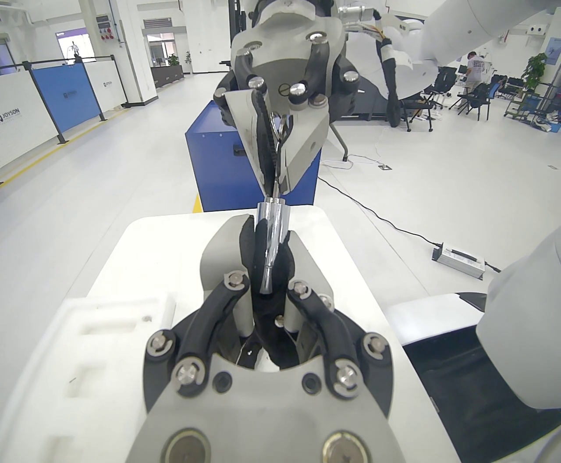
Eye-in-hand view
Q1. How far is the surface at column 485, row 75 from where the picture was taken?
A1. 12.6 feet

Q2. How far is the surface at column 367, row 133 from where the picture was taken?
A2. 10.9 feet

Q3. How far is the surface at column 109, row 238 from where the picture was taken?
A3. 4.7 feet

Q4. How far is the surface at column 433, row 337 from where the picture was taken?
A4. 1.9 feet

